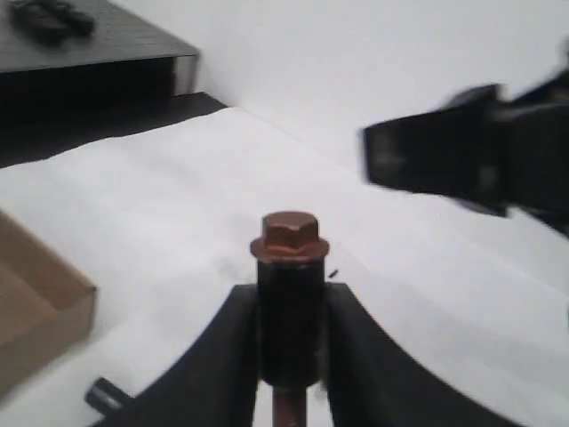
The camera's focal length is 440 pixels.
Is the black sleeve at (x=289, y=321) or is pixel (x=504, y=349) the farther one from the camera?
Pixel (x=504, y=349)
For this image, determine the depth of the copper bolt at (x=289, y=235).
0.107 m
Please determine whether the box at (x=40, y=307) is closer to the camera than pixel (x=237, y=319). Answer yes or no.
No
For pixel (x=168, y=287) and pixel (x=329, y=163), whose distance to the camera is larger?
Pixel (x=329, y=163)
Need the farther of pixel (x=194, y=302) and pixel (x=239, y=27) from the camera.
Pixel (x=239, y=27)
